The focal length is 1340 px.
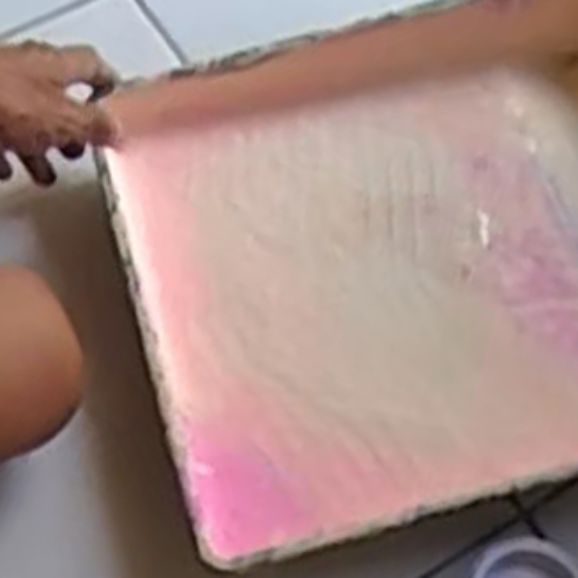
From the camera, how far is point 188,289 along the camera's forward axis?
2.323 feet

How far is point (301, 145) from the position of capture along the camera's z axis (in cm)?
75.9

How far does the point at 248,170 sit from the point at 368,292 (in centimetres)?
9.6

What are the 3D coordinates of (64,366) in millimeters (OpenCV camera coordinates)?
(-105, 36, 623)

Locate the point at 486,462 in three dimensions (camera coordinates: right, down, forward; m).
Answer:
(0.098, 0.086, 0.666)

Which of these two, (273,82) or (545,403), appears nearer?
(545,403)

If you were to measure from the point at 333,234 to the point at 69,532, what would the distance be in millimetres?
214

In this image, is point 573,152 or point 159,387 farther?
point 573,152

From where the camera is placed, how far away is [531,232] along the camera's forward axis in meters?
0.740

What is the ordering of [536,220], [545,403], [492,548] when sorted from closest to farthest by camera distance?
[492,548] → [545,403] → [536,220]

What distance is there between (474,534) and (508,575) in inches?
2.61

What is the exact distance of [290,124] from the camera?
76.5 cm

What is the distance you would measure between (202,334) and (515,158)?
0.692 feet

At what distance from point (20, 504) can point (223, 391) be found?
11.6cm

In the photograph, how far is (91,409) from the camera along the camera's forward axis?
26.36 inches

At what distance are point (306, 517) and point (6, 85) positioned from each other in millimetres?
251

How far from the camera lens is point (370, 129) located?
2.516ft

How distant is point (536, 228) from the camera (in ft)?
2.440

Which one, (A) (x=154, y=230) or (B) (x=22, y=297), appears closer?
(B) (x=22, y=297)

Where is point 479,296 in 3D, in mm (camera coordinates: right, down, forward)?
(103, 4, 725)

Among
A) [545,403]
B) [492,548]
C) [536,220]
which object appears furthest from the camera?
[536,220]

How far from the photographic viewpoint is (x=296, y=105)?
769 mm

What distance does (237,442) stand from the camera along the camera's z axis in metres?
0.673
